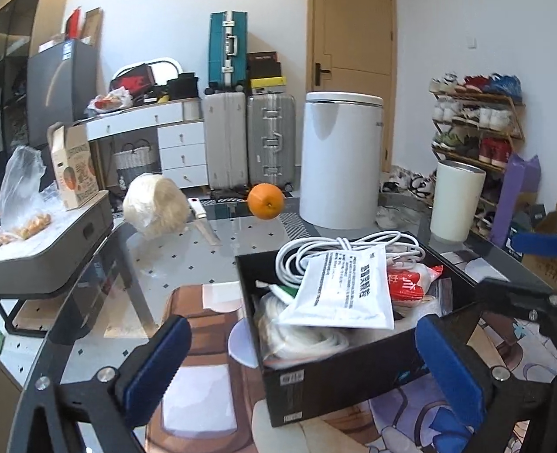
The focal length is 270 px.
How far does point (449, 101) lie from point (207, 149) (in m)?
1.722

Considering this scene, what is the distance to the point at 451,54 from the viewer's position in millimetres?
1462

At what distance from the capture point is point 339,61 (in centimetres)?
210.7

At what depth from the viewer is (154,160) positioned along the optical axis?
1.849 metres

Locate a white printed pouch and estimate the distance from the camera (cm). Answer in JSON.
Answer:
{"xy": [343, 293], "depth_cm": 16.4}

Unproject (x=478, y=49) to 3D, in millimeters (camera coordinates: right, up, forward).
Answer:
(1373, 1311, 1192)

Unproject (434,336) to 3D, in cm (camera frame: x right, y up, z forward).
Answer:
(5.9, -4.2, 8.4)

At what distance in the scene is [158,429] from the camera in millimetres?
139

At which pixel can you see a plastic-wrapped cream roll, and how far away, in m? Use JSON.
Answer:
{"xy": [155, 206], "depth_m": 0.393}

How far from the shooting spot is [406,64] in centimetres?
202.0

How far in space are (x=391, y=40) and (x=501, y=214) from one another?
6.695ft

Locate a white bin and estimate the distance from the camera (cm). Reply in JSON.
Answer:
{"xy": [341, 158], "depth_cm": 40.1}

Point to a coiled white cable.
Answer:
(340,243)

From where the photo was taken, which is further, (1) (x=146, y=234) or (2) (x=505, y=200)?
(2) (x=505, y=200)

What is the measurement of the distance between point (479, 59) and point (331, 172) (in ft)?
6.242

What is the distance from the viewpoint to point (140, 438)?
12.9 centimetres

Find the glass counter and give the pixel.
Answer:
[201,262]

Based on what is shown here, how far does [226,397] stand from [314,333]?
0.310 ft

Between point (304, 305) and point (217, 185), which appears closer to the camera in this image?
point (304, 305)

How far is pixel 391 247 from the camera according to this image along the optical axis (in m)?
0.213

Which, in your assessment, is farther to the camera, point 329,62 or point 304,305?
point 329,62

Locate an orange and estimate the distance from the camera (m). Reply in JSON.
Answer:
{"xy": [265, 201], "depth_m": 0.448}

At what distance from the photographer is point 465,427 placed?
0.390ft
